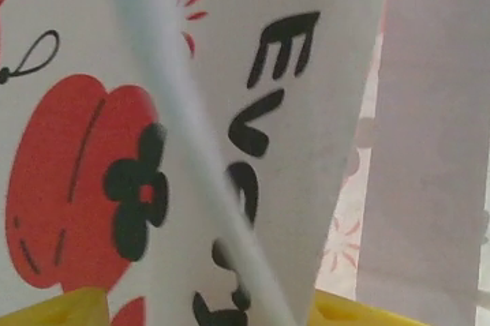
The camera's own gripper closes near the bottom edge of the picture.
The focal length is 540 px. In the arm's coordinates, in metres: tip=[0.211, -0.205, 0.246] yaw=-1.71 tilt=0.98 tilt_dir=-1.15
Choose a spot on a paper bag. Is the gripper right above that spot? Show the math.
Paper bag: pixel (0, 173)
Going straight down, the gripper lands at: (136, 298)
Gap right in the image ≈ 0.008 m (measured in the arm's xy plane; from this camera angle, the point appears left of the landing spot)
Gap up in the image ≈ 0.020 m
Image right, in the arm's axes = (cos(yaw), sin(yaw)) = (cos(-1.71), sin(-1.71)) = (-0.139, -0.990)
Image up, in the arm's axes = (-sin(yaw), cos(yaw)) = (0.990, -0.139)
Move = gap right × image right + gap up × image up = 0.008 × (-0.139, -0.990) + 0.020 × (0.990, -0.139) = (0.019, -0.011) m
Target = tip + move = (0.211, -0.205) + (0.019, -0.011) = (0.230, -0.216) m
Distance to move = √(0.019² + (-0.011)²) = 0.022 m
Lined up (within 0.02 m)? 0.022 ≥ 0.02, so no
